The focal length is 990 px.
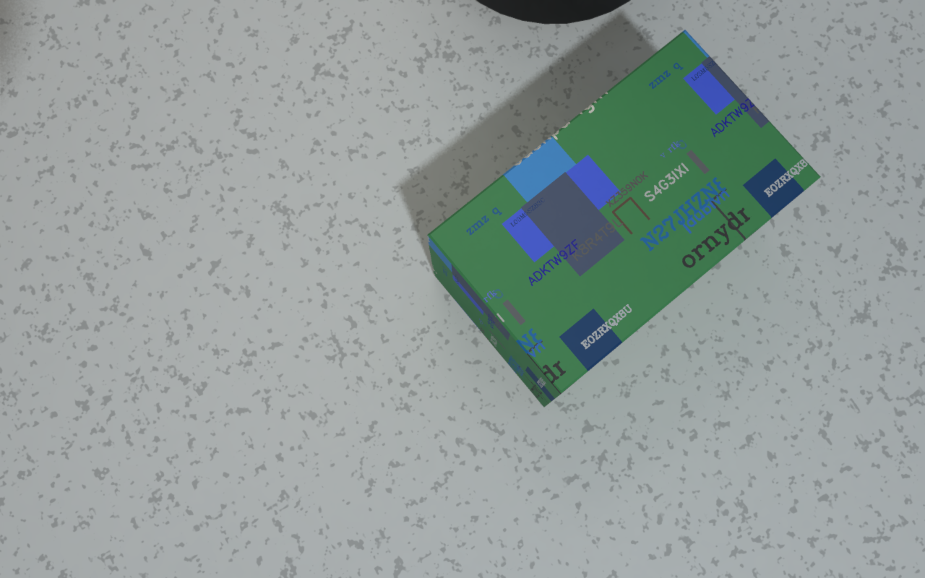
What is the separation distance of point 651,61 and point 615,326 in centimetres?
9.6

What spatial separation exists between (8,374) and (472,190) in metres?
0.204

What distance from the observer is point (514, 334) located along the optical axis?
332mm

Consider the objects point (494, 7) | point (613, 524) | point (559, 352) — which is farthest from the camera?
point (494, 7)

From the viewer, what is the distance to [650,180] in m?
0.342

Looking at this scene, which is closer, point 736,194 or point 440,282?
point 736,194

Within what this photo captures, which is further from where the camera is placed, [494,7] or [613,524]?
[494,7]

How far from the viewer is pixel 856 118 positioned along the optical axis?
0.421 meters

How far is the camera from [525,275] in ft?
1.102

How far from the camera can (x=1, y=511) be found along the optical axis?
39.4 centimetres

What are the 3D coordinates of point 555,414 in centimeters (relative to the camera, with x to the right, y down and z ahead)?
(3.7, 5.0, 40.0)

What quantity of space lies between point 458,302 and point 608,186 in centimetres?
8.9

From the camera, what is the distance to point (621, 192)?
341 mm

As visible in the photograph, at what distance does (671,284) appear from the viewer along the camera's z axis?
0.335m

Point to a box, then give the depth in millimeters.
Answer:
(616,216), 339 millimeters

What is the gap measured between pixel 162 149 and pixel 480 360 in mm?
162

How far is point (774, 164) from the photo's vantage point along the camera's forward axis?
0.342 metres

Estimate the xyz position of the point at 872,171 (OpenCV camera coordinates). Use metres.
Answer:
(0.172, -0.049, 0.417)
